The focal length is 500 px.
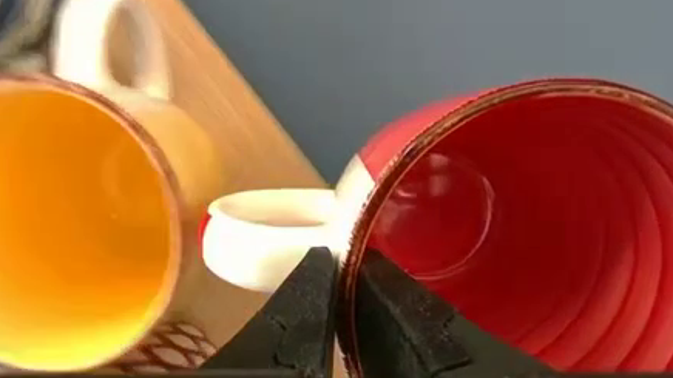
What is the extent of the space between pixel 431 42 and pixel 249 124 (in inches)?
4.24

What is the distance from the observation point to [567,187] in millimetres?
142

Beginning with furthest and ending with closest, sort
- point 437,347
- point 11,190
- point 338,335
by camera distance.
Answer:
point 11,190
point 338,335
point 437,347

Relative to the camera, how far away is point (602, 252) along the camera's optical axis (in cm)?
13.8

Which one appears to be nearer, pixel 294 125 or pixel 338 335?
pixel 338 335

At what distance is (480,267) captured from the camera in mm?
162

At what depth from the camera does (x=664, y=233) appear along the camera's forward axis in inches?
4.93

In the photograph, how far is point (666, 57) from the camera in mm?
268

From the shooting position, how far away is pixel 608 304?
13.4cm

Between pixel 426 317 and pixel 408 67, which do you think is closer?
pixel 426 317

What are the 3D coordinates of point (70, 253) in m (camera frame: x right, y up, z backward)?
(-0.102, -0.025, -0.183)

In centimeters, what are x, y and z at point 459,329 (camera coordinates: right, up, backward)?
(1.7, -1.9, -7.0)

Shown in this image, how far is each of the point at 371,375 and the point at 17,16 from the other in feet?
0.516

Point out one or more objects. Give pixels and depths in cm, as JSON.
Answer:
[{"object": "orange-yellow glazed mug", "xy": [31, 224], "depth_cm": 17.0}]

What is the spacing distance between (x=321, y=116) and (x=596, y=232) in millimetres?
163

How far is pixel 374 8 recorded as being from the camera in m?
0.263

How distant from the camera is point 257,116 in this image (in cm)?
23.3

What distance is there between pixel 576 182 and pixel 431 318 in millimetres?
86
